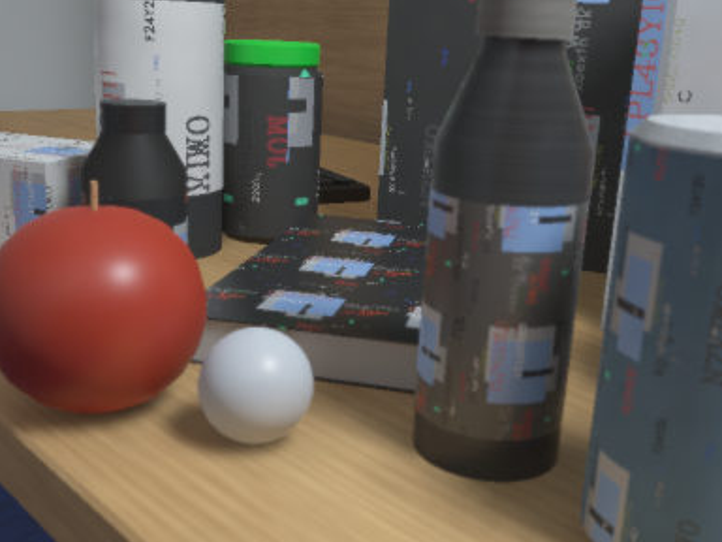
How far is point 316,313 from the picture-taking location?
37.6 cm

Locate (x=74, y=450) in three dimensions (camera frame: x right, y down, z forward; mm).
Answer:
(-97, 60, 293)

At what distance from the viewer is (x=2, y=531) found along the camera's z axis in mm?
1756

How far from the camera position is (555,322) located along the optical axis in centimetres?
27.8

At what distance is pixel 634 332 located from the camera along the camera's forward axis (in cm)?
22.7

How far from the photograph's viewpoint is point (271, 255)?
0.46 metres

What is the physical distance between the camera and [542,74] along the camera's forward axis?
0.861 ft

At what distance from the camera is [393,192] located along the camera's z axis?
574mm

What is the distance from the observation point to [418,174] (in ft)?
1.85

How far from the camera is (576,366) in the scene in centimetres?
39.2

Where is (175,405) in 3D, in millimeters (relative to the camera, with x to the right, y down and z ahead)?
(-70, 51, 331)
